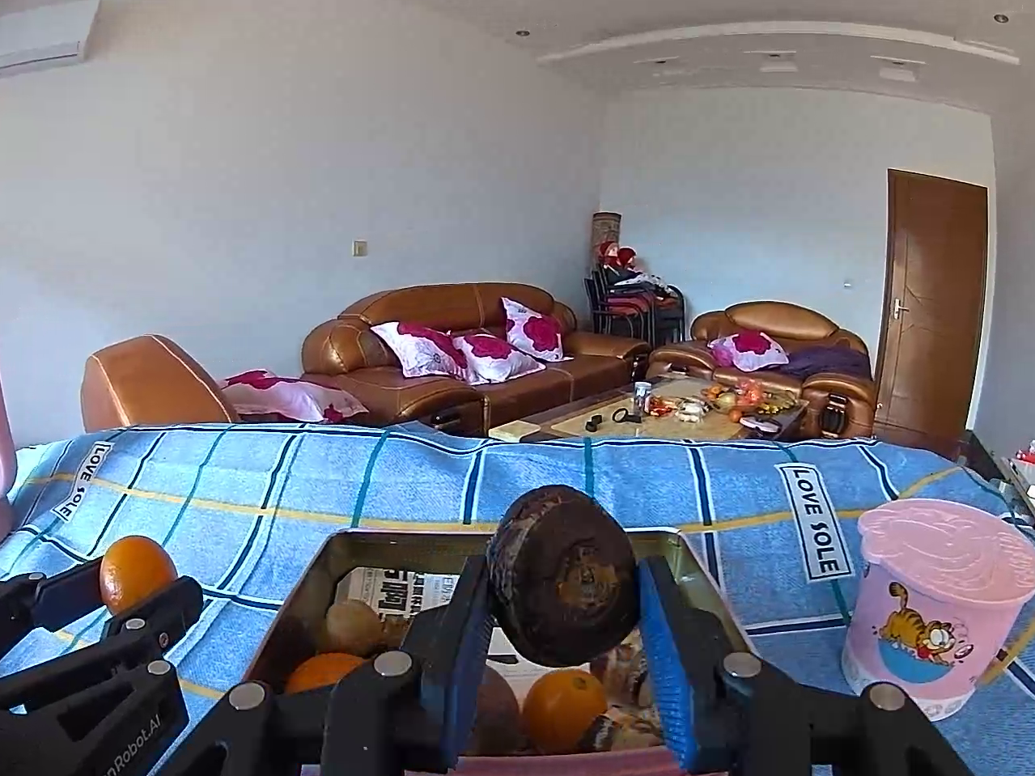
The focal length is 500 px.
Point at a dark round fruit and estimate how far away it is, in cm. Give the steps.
Pixel: (566, 584)
Opposite edges: (489, 578), (635, 575)
Size in pixels = sqrt((635 - 489)**2 + (578 - 575)**2) = 146 px
True size ~ 3.4 cm
Distance = focal length * true size / size in pixels = 500 * 3.4 / 146 = 11.6 cm
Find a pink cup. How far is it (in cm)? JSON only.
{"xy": [941, 603], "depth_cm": 15.0}
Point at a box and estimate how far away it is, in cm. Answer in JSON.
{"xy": [305, 595], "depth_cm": 21.0}
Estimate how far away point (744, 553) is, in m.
0.295
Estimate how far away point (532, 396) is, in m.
2.430
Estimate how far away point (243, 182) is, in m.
1.800
